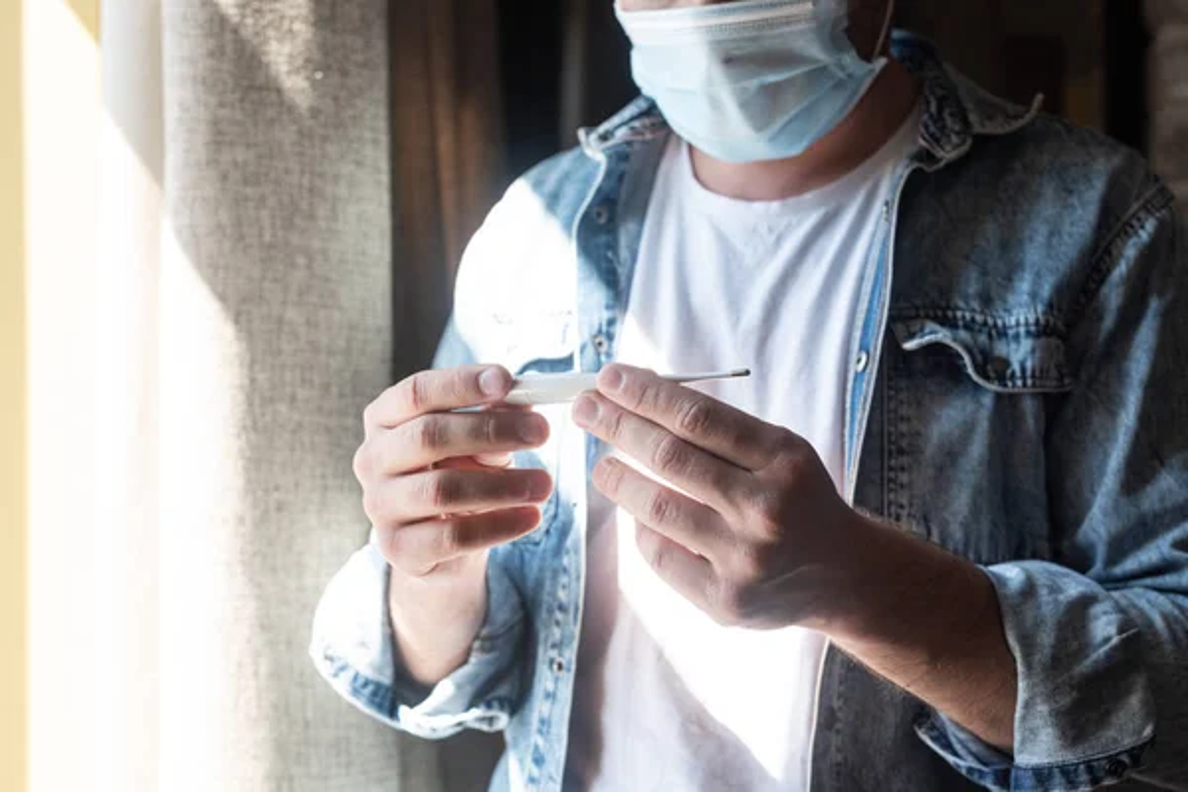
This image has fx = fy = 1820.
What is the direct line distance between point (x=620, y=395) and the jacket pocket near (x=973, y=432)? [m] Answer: Looks like 0.189m.
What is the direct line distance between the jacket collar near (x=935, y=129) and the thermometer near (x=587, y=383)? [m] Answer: Looks like 0.239m.
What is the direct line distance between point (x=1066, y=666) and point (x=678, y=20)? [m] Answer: Looks like 0.338m.
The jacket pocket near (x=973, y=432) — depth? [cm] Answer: I'd estimate 83.4cm.
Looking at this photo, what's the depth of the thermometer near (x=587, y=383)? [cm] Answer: Depth: 75.7cm.
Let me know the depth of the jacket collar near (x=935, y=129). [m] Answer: 0.876m from the camera.
